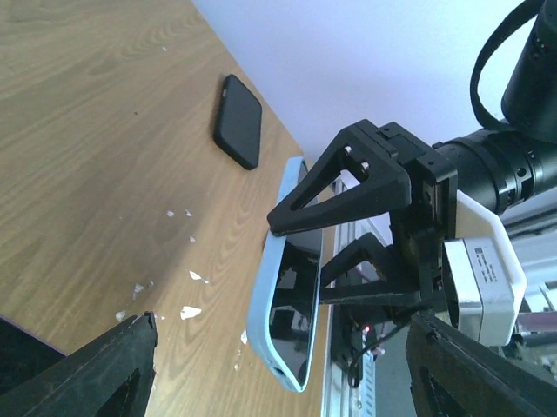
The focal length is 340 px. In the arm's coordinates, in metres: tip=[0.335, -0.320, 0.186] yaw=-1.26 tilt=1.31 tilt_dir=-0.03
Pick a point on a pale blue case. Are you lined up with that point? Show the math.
Pale blue case: at (267, 274)
Spot straight below the gripper: (25, 410)
Gap right in the image ≈ 0.045 m
Gap up in the image ≈ 0.054 m
Image right, in the arm's axes = (cos(yaw), sin(yaw)) = (cos(-1.26), sin(-1.26)) = (0.306, -0.952)
Image up, in the arm's axes = (-sin(yaw), cos(yaw)) = (0.952, 0.306)
Move = gap right × image right + gap up × image up = 0.045 × (0.306, -0.952) + 0.054 × (0.952, 0.306) = (0.065, -0.026) m
New position = tip + move = (0.335, -0.320) + (0.065, -0.026) = (0.400, -0.346) m
Length of the move = √(0.065² + (-0.026)²) = 0.070 m
Lined up (within 0.02 m)? 0.070 ≥ 0.02, so no
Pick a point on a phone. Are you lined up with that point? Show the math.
Phone: at (281, 325)
Spot straight below the gripper: (25, 410)
Gap right in the image ≈ 0.064 m
Gap up in the image ≈ 0.034 m
Image right, in the arm's axes = (cos(yaw), sin(yaw)) = (cos(-1.26), sin(-1.26)) = (0.306, -0.952)
Image up, in the arm's axes = (-sin(yaw), cos(yaw)) = (0.952, 0.306)
Move = gap right × image right + gap up × image up = 0.064 × (0.306, -0.952) + 0.034 × (0.952, 0.306) = (0.052, -0.051) m
New position = tip + move = (0.335, -0.320) + (0.052, -0.051) = (0.387, -0.371) m
Length of the move = √(0.052² + (-0.051)²) = 0.073 m
Lined up (within 0.02 m)? 0.073 ≥ 0.02, so no
